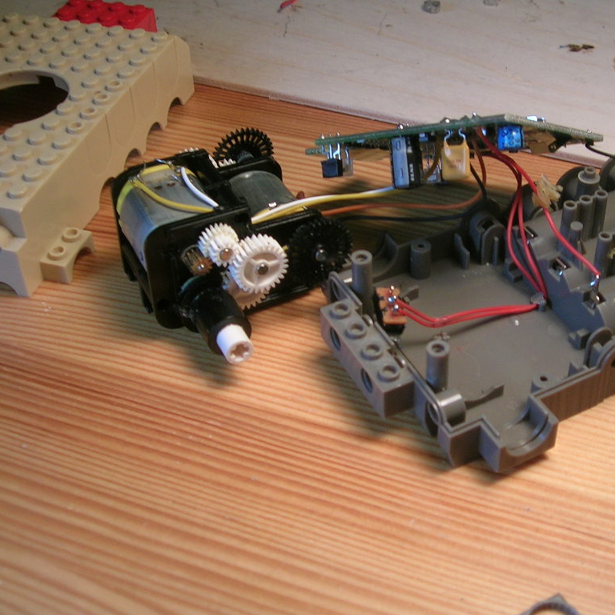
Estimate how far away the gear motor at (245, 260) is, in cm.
28.0
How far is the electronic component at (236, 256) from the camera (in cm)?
28.0
